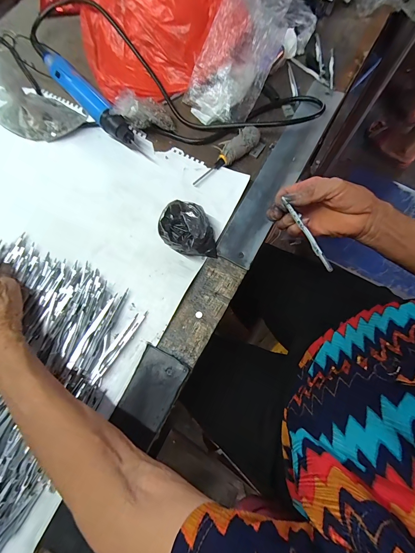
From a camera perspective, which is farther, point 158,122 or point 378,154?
point 378,154

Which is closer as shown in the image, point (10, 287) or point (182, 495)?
point (182, 495)

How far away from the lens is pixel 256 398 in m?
0.465

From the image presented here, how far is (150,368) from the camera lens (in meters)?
0.324

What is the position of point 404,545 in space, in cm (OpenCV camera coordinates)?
(8.5, 11.7, 12.2)

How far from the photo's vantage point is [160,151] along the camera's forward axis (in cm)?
42.2

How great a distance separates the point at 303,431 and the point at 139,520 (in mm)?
155

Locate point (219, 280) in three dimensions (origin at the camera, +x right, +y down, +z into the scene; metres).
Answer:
(0.015, 0.005, 0.366)

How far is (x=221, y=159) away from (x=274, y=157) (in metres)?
0.081

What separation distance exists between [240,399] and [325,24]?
683mm

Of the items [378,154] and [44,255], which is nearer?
[44,255]

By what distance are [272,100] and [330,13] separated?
240 mm

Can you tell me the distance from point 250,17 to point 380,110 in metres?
1.210

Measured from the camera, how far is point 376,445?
8.11 inches

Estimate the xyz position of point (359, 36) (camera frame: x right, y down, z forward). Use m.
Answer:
(0.266, -0.419, 0.490)

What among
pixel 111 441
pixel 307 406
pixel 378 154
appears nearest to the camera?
pixel 111 441

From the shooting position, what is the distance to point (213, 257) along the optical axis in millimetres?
372

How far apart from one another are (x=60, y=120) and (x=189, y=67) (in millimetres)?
219

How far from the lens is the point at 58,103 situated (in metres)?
0.427

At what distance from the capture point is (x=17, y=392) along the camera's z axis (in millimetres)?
243

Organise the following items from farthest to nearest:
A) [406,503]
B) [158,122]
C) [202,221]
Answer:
1. [158,122]
2. [202,221]
3. [406,503]

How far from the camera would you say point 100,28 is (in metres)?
0.469

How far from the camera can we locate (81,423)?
22.8 centimetres
